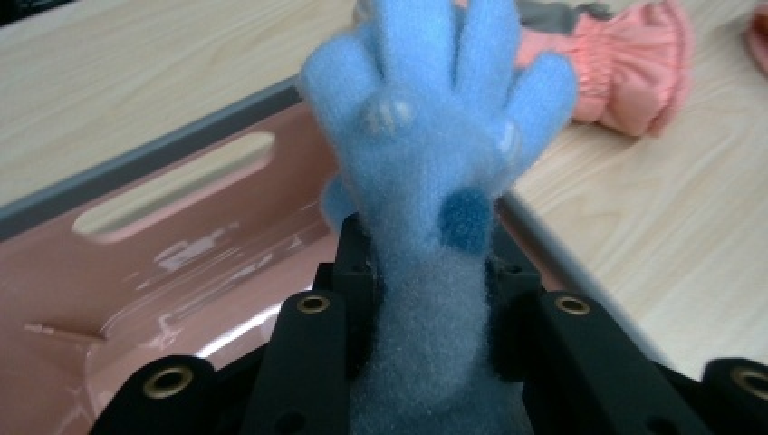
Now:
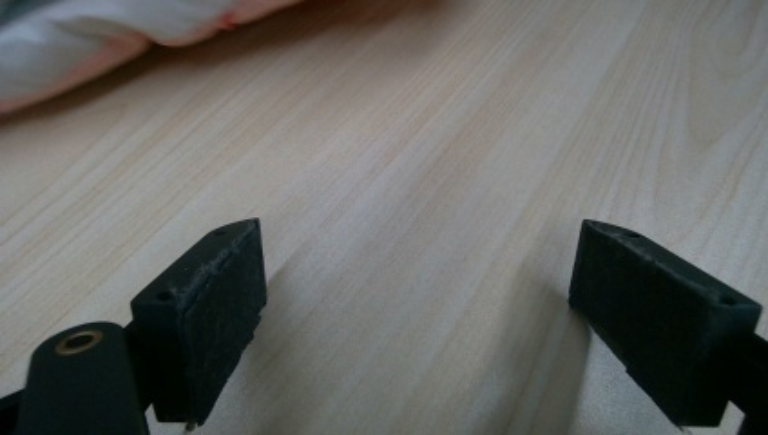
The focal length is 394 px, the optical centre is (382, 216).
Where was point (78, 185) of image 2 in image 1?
[605, 259]
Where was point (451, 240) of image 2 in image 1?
out of view
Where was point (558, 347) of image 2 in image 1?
out of view
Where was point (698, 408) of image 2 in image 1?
on the gripper
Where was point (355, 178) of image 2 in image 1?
[759, 303]
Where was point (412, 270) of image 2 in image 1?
out of view
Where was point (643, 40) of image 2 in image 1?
out of view
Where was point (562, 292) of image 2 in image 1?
out of view
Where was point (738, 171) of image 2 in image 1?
out of view
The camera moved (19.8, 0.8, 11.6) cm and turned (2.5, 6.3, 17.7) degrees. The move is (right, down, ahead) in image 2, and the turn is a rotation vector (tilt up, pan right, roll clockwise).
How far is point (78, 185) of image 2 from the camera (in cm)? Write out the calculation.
Same point in image 1: (605, 259)
Lens distortion: small
Corrected for the turn = (605, 259) rotated by (-2.5, -6.3, -17.7) degrees = (557, 213)
Shift in x = 557 - 78 = 479 px
Pixels from centre = 557 - 382 = 175 px
Depth = (focal length × move right - pixels from centre × move ahead) / shift = (394 × 19.8 - 175 × 11.6) / 479 = (7801.2 - 2030) / 479 = 5771.2 / 479 = 12.0 cm
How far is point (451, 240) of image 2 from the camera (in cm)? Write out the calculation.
Same point in image 1: out of view, so can't triangulate
Estimated depth ≈ 11.1 cm
